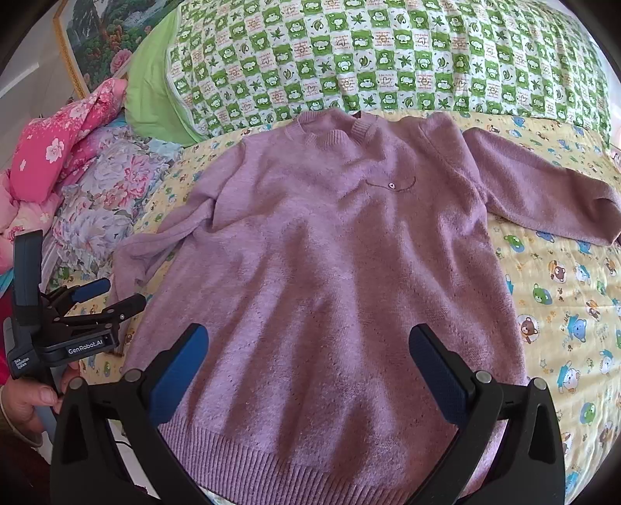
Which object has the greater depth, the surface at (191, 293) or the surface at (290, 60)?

the surface at (290, 60)

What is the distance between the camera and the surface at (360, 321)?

roughly 21.1 cm

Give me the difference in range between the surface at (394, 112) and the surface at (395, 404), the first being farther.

roughly 24.6 cm

